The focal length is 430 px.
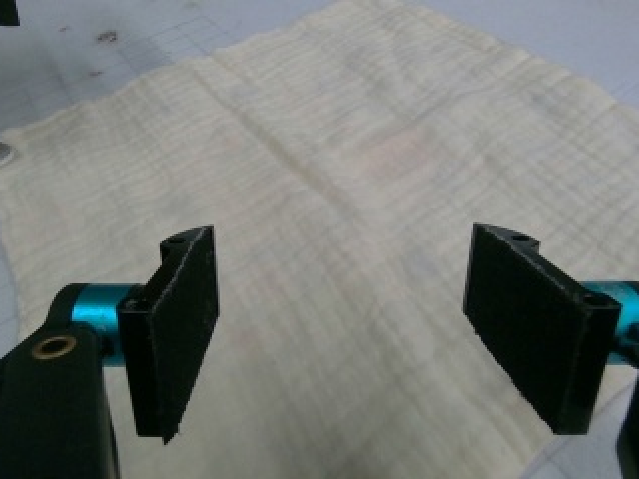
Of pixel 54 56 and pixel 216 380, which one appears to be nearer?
pixel 216 380

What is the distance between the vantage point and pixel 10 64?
322 mm

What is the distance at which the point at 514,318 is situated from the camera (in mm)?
88

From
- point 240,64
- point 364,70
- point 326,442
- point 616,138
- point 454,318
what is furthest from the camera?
point 240,64

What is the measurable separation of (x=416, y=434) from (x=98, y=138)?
0.231 m

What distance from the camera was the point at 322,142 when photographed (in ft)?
0.739

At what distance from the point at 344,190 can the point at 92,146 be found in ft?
0.501

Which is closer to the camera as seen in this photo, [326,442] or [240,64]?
[326,442]

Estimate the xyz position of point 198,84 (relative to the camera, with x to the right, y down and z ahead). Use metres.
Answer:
(-0.078, -0.099, 0.273)

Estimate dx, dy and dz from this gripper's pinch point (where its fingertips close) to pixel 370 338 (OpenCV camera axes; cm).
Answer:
(1.5, 2.7, 4.3)

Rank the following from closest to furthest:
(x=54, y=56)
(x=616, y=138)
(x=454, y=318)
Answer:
(x=454, y=318) → (x=616, y=138) → (x=54, y=56)

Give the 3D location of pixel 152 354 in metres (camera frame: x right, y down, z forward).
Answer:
(-0.026, 0.018, 0.066)

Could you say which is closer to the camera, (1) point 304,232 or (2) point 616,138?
(1) point 304,232

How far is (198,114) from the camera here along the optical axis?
0.828 feet

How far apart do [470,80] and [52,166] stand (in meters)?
0.240

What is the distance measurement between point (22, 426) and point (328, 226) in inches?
5.87

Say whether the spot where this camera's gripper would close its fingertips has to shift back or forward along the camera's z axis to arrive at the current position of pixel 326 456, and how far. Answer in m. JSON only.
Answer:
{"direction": "forward", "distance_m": 0.020}

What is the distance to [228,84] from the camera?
0.884 feet

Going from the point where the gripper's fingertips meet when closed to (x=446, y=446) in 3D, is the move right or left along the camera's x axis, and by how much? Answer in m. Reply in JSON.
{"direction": "right", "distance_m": 0.036}

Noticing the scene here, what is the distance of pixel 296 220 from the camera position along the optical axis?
0.636 feet

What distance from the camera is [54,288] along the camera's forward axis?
18.3 cm

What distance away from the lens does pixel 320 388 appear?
0.479 ft

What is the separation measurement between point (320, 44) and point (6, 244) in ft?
0.717

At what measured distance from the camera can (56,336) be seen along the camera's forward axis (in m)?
0.065

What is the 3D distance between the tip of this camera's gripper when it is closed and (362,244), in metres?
0.071

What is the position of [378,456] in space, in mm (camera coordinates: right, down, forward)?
(18, 65, 131)

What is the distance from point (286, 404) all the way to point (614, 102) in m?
0.218
